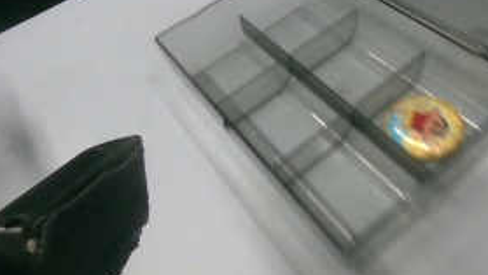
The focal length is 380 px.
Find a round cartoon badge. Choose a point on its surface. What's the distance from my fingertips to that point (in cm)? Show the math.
Where the fingertips would meet: at (321, 151), depth ≈ 11.2 cm
Round cartoon badge: at (424, 125), depth ≈ 22.2 cm
Ahead = object depth - fingertip depth = 22.2 - 11.2 = 11.0 cm
Right of the fingertips ≈ 6.9 cm
Down from the fingertips ≈ -0.9 cm
Straight-line distance = √(ahead² + right² + down²) = √(11.0² + 6.9² + (-0.9)²) = 13.0 cm
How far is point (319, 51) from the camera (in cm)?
25.6
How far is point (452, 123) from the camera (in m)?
0.220
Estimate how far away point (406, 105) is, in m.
0.231
